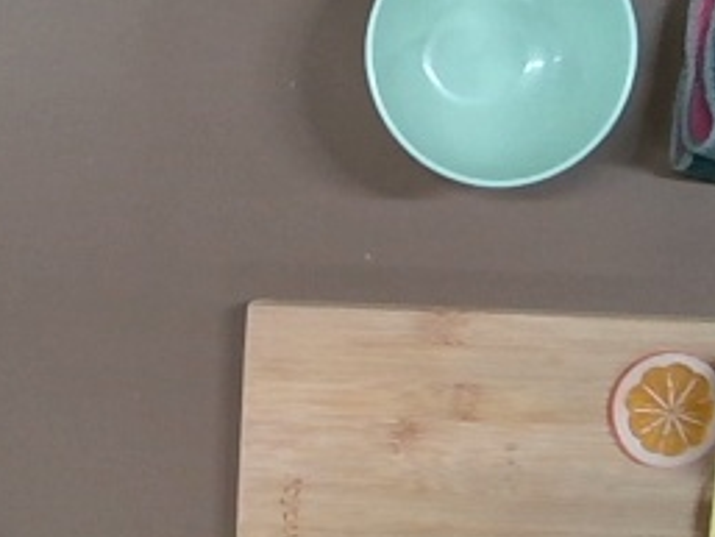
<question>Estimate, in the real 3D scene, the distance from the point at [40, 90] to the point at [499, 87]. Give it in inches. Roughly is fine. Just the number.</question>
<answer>9</answer>
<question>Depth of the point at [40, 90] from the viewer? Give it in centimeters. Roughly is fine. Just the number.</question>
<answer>52</answer>
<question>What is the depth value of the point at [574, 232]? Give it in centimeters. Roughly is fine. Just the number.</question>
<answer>55</answer>
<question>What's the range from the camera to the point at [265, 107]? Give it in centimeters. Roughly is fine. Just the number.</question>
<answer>53</answer>
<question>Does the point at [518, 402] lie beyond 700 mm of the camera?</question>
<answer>Nope</answer>
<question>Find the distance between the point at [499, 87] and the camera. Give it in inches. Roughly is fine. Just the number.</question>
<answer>21</answer>
